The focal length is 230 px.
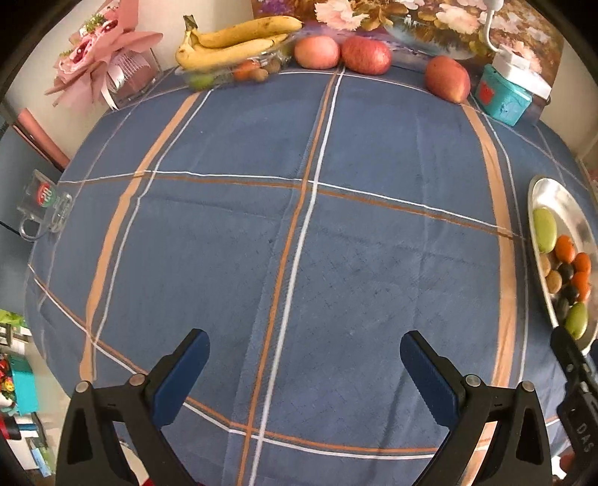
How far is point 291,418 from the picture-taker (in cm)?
14.1

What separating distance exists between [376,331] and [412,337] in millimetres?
67

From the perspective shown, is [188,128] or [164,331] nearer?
[164,331]

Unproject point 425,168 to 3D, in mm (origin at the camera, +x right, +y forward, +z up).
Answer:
(125, 194, 95)

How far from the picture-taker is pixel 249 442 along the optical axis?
13.6 cm

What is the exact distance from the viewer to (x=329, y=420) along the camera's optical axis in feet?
0.456

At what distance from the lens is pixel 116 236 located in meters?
0.205

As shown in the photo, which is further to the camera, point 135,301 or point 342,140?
point 342,140

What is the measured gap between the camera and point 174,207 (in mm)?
206

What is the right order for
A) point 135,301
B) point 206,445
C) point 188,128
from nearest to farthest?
point 206,445
point 135,301
point 188,128

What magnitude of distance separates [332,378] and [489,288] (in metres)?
0.160

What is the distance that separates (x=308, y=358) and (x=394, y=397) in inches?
2.91

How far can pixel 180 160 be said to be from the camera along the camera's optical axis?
0.227 metres

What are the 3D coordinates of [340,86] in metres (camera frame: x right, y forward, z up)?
(0.052, 0.243, 0.241)

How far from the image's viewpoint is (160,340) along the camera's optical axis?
0.547 feet

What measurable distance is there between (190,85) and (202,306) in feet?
1.198

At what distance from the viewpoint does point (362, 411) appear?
13.9 cm
